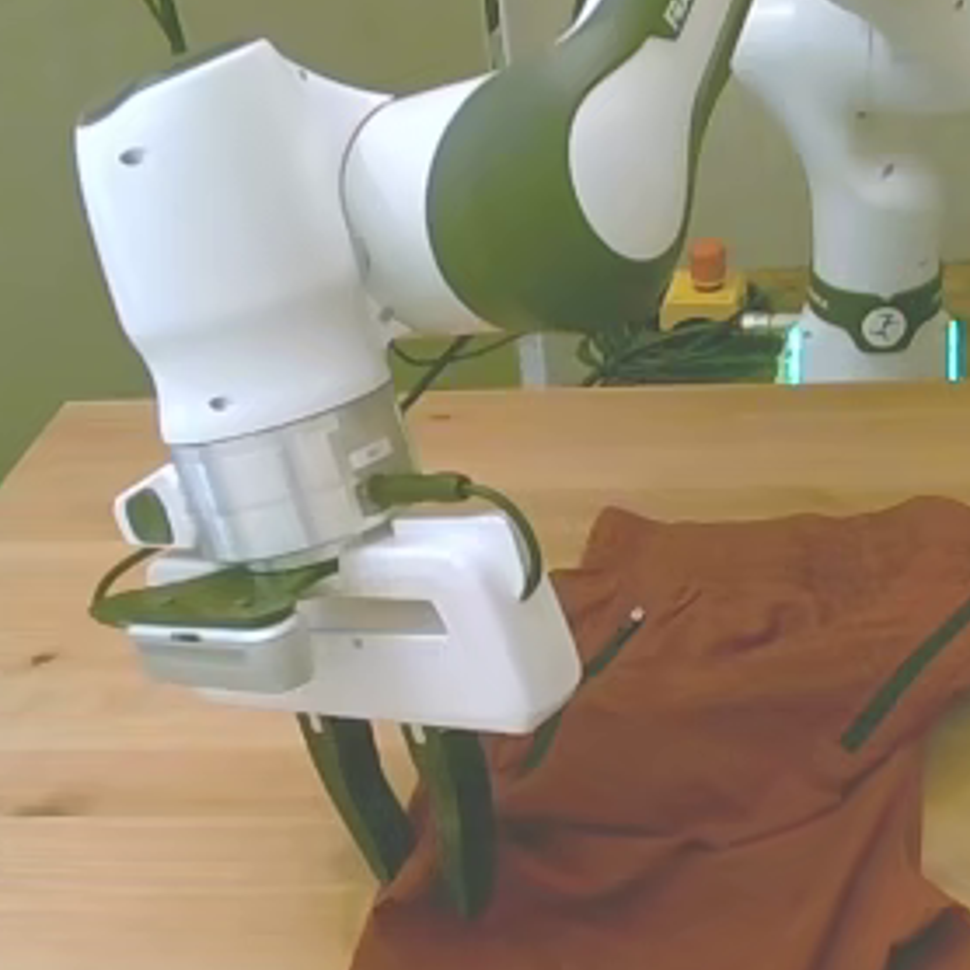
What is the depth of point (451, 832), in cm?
54.7
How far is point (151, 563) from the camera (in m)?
0.567
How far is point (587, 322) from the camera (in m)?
0.496
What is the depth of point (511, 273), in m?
0.474
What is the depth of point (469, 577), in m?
0.476
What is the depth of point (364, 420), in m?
0.501
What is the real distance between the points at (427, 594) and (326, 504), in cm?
4.9
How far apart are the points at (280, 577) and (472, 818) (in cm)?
12.7
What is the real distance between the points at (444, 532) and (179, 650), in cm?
17.4
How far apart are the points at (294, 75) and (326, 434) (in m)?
0.131
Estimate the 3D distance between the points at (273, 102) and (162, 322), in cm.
8.5
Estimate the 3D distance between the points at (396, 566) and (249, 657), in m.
0.113
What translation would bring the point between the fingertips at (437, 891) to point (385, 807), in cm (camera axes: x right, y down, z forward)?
-2.3, -3.5, 0.4
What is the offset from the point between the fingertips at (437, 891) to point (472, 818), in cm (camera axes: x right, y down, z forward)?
1.9, -3.8, -3.1
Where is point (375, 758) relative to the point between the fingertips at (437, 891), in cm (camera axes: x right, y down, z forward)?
-2.6, -5.6, -0.1
